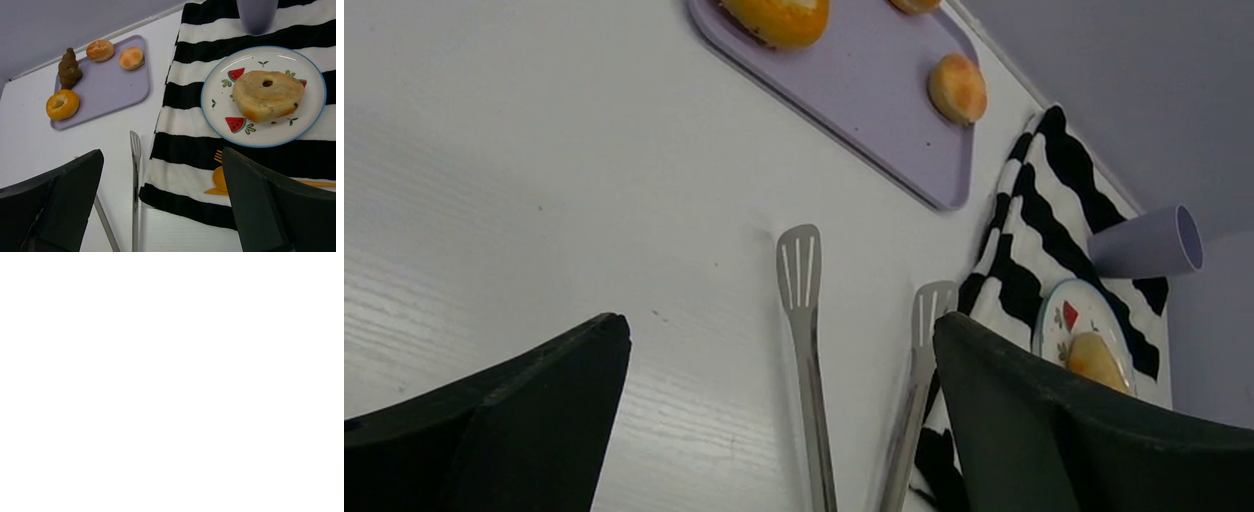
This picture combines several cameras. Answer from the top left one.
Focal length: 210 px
**Quick one: depth of the bread at x=268, y=96?
[A] 16.3 centimetres
[B] 8.3 centimetres
[C] 32.0 centimetres**
C

**From pixel x=325, y=94, how far is pixel x=142, y=192?
[A] 20.5 centimetres
[B] 57.7 centimetres
[C] 34.4 centimetres**
C

**Estimate the distance from the camera to pixel x=33, y=63.
[A] 108.2 centimetres
[B] 71.6 centimetres**
B

**I'd like to know the distance between the striped cloth at x=176, y=108 and the bread at x=268, y=96.
[A] 32.1 centimetres
[B] 17.5 centimetres**
B

**What is the distance between the camera and the striped cloth at x=176, y=108?
[A] 91.5 centimetres
[B] 42.6 centimetres**
B

